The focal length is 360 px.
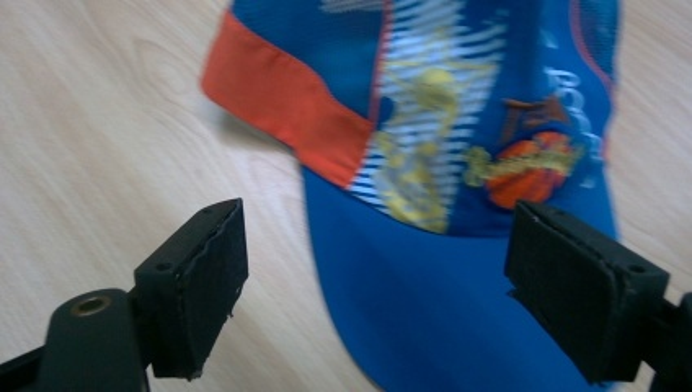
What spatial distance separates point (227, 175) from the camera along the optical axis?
174 millimetres

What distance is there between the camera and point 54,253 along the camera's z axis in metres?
0.15

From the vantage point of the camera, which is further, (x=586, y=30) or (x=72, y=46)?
(x=72, y=46)

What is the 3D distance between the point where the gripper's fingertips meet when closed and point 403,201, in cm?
3.5

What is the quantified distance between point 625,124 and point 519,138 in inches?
5.89

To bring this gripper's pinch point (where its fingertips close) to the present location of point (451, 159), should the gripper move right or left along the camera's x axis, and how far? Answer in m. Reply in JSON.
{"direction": "right", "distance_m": 0.028}

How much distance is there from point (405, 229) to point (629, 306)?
0.09m

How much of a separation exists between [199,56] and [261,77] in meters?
0.07

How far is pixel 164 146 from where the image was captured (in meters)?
0.18

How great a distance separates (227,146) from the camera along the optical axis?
179 millimetres

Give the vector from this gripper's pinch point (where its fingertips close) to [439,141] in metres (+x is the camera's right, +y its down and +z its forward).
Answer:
(0.025, -0.026, 0.014)

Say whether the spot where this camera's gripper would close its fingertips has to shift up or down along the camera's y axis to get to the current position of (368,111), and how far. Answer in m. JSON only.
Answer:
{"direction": "up", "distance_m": 0.040}

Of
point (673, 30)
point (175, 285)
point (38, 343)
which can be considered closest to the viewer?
point (175, 285)

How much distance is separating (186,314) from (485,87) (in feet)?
0.34

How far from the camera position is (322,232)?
0.16 metres

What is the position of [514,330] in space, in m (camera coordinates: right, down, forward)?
(0.071, 0.057, 0.149)

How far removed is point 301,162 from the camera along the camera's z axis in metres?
0.17

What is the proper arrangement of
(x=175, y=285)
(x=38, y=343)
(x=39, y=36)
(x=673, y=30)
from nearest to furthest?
(x=175, y=285) < (x=38, y=343) < (x=39, y=36) < (x=673, y=30)

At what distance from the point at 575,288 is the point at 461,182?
6.0cm

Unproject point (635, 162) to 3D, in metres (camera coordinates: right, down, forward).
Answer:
(0.165, -0.019, 0.201)

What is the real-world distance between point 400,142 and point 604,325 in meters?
0.09

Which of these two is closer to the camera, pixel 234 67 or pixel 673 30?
pixel 234 67

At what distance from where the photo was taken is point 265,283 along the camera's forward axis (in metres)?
0.16

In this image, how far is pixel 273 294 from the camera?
6.13 inches

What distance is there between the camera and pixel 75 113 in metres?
0.18

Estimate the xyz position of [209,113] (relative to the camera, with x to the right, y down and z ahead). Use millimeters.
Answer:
(-71, -43, 185)
